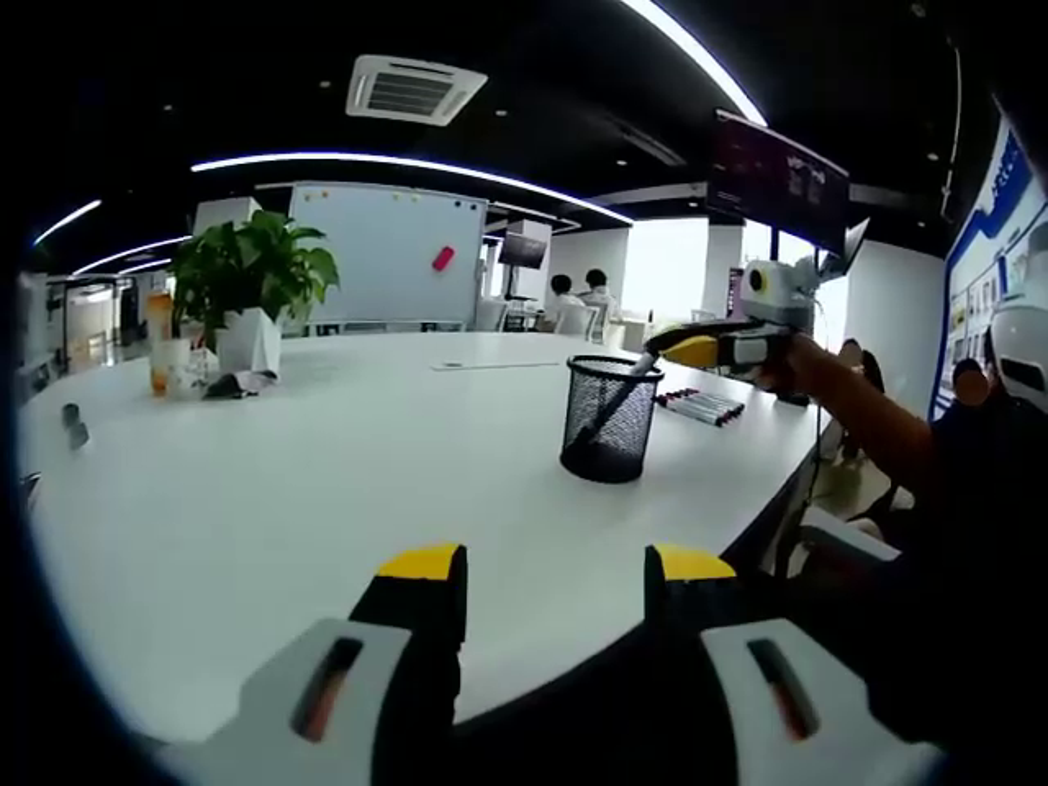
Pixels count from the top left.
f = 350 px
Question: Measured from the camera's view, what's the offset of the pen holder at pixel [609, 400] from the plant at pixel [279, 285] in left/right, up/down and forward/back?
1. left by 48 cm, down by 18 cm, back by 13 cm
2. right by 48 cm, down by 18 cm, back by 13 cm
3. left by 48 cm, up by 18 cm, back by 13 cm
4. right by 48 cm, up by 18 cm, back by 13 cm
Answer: 2. right by 48 cm, down by 18 cm, back by 13 cm

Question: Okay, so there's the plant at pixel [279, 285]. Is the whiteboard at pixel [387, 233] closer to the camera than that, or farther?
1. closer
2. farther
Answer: 2. farther

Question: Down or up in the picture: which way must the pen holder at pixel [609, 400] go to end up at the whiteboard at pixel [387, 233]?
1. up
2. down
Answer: 1. up

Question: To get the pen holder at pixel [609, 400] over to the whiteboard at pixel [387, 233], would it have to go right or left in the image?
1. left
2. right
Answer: 1. left

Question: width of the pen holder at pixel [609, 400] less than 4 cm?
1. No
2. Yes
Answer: 1. No

